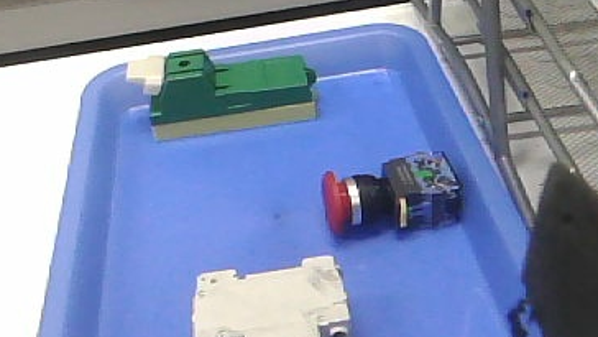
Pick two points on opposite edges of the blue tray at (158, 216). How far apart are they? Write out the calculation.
Physical span ≈ 25.8 cm
Edges: (49, 281), (515, 209)
Span in the image = sqrt((515 - 49)^2 + (281 - 209)^2) = 472 px
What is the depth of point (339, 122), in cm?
57.0
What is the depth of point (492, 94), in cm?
49.0
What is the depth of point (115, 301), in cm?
46.1
